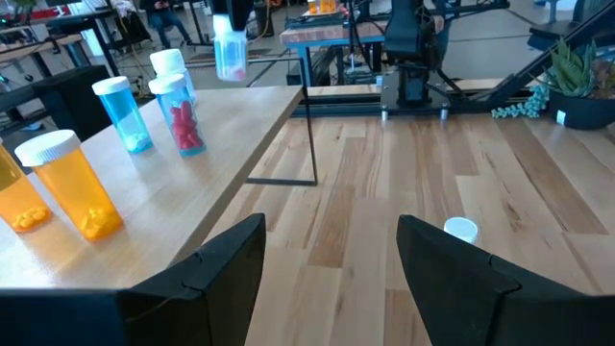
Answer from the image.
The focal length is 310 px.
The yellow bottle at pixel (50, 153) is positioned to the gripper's left.
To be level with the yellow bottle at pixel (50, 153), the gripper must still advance 5.3 cm.
